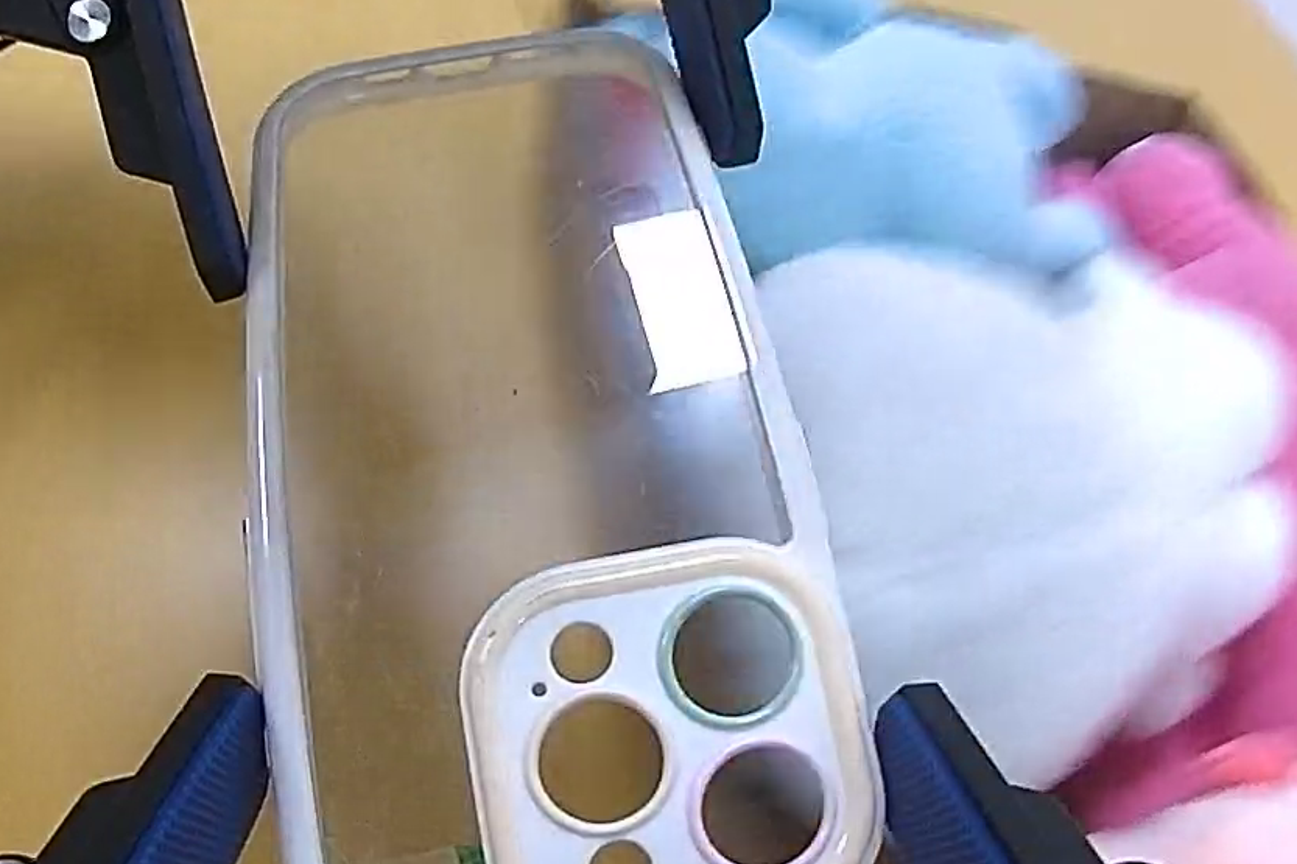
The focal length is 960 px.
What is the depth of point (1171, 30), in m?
0.647
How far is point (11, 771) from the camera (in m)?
0.257
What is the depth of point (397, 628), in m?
0.136
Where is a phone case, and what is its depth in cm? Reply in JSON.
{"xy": [558, 667], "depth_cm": 13.1}
